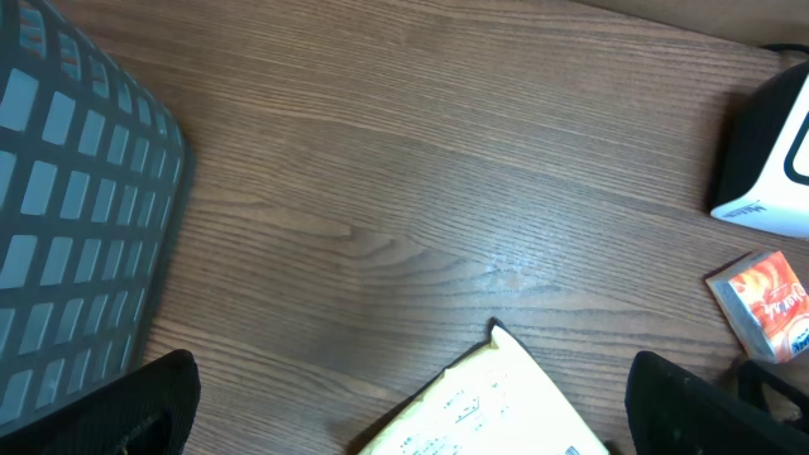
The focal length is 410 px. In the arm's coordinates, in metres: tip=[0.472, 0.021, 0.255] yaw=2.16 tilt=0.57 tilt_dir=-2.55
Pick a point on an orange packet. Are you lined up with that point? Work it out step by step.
Orange packet: at (760, 291)
Going straight down, the gripper lands at: (404, 301)
Offset right in the image ≈ 0.280 m
Offset up in the image ≈ 0.012 m
Image right, in the arm's axes = (cos(yaw), sin(yaw)) = (cos(2.16), sin(2.16)) = (-0.556, 0.831)
Image up, in the arm's axes = (-sin(yaw), cos(yaw)) = (-0.831, -0.556)
Move = offset right · image right + offset up · image up = 0.280 · (-0.556, 0.831) + 0.012 · (-0.831, -0.556) = (-0.166, 0.226) m
Goal = tip + move = (0.472, 0.021) + (-0.166, 0.226) = (0.306, 0.247) m
Length of the move = √((-0.166)² + 0.226²) = 0.280 m
Lined up (within 0.02 m)? 0.280 ≥ 0.02, so no
